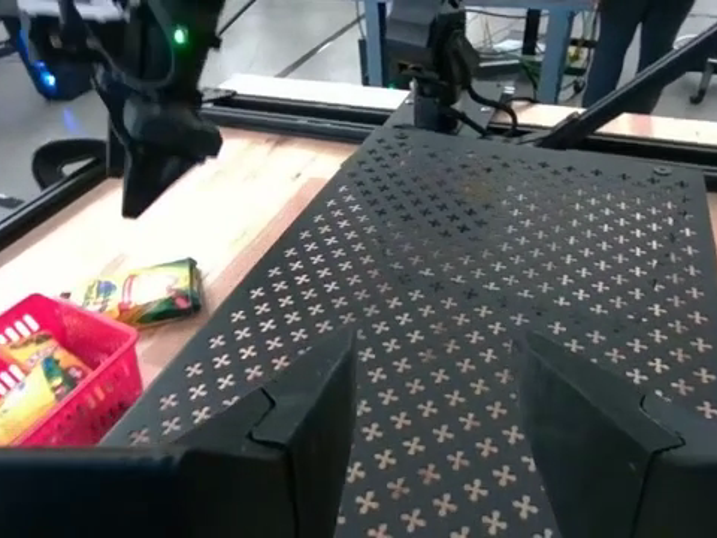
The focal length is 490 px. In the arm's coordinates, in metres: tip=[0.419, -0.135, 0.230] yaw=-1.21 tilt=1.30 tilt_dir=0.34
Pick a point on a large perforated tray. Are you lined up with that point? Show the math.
Large perforated tray: pixel (508, 256)
Where the gripper would land if lowered vertically: (411, 515)
Gap right in the image ≈ 0.052 m
Gap up in the image ≈ 0.124 m
Image right, in the arm's axes = (cos(yaw), sin(yaw)) = (cos(-1.21), sin(-1.21)) = (0.353, -0.936)
Image up, in the arm's axes = (-sin(yaw), cos(yaw)) = (0.936, 0.353)
Move = gap right · image right + gap up · image up = 0.052 · (0.353, -0.936) + 0.124 · (0.936, 0.353) = (0.134, -0.005) m
Goal = tip + move = (0.419, -0.135) + (0.134, -0.005) = (0.553, -0.140) m
Length of the move = √(0.134² + (-0.005)²) = 0.134 m
Lined up (within 0.02 m)? 0.134 ≥ 0.02, so no
